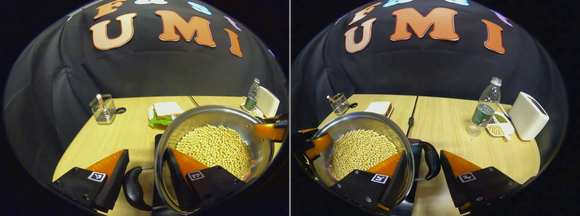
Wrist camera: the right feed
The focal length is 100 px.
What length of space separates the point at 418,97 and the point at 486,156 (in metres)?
0.451

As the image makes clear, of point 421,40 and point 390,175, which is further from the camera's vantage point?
point 421,40

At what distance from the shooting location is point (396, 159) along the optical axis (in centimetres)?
10.3

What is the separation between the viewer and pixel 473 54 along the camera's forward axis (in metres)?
0.438

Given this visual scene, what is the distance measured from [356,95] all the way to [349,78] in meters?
0.189

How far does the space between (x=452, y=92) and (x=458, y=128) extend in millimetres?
311

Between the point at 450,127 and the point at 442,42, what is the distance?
47.6 cm

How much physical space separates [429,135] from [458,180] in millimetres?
252

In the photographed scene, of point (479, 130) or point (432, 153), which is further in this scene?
point (479, 130)

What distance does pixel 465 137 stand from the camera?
31.5cm

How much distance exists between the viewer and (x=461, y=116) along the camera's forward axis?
41.7 centimetres

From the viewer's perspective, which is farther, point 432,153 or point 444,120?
point 444,120

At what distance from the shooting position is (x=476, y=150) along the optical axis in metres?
0.269

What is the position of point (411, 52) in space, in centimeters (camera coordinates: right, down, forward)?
(-11.2, -34.2, 43.0)

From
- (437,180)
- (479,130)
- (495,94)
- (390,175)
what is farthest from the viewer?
(479,130)

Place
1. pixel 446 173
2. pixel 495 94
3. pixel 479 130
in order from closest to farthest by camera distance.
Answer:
pixel 446 173, pixel 495 94, pixel 479 130

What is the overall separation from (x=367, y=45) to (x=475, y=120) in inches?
27.93

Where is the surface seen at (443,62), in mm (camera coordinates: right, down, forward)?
(50, -282, 479)

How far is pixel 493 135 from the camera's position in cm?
30.4

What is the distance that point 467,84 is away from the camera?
0.561m

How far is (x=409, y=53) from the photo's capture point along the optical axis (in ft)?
1.422

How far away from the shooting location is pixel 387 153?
157 millimetres

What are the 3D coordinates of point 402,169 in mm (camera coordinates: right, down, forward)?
(-38, 90, 94)
